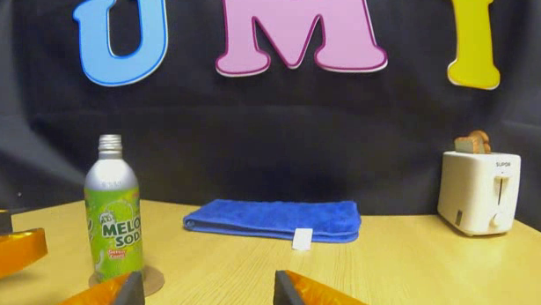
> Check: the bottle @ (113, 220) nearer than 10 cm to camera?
No
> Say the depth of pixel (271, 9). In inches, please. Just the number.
23.2
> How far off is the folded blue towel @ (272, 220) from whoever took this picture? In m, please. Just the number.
0.569
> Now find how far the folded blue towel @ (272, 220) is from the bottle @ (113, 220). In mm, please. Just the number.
359
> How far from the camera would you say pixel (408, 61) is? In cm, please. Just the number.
54.8
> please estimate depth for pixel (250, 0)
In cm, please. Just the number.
59.3
